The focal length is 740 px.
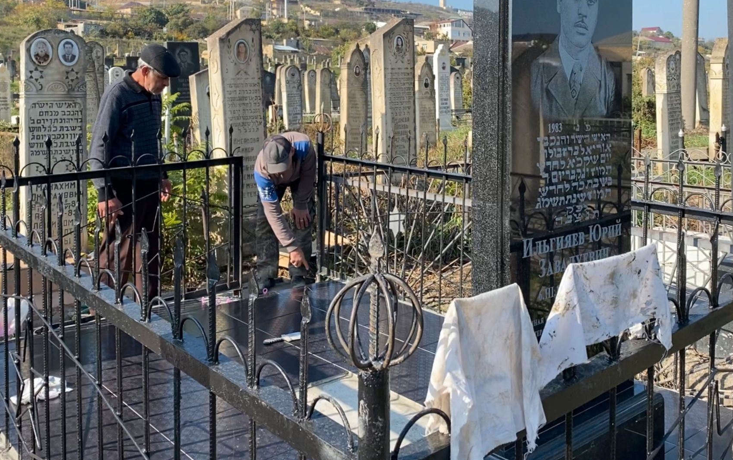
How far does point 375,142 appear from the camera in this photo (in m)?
6.97

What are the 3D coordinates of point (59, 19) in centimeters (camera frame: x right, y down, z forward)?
(-3303, -2259, 7996)

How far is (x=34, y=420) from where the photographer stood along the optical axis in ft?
9.59

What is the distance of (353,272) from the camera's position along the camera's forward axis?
22.5 ft

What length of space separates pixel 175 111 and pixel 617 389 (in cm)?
1027

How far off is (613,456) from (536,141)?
117cm

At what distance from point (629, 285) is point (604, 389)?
34 cm

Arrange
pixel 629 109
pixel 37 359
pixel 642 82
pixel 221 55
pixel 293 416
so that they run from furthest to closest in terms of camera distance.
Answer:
pixel 642 82 > pixel 221 55 > pixel 37 359 > pixel 629 109 > pixel 293 416

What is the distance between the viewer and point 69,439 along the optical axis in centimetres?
303

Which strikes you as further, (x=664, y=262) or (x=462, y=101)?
(x=462, y=101)

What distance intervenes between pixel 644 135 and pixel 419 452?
70.6 feet

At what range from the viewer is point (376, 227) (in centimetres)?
159

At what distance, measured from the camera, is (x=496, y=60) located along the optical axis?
261 centimetres

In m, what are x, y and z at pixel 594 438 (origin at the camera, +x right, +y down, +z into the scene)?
(0.85, 0.77, 2.77)

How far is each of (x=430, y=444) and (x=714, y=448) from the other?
7.15 ft

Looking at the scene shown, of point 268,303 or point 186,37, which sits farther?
point 186,37

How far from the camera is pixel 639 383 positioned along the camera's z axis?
3.29 meters

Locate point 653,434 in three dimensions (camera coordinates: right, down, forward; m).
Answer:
(1.14, 0.81, 2.96)

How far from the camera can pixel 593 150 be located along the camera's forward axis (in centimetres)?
297

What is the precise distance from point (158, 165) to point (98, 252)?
89.9 inches

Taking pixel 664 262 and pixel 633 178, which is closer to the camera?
pixel 664 262

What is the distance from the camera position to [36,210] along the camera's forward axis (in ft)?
23.5

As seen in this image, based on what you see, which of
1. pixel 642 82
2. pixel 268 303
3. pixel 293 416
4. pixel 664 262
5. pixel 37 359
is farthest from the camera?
pixel 642 82
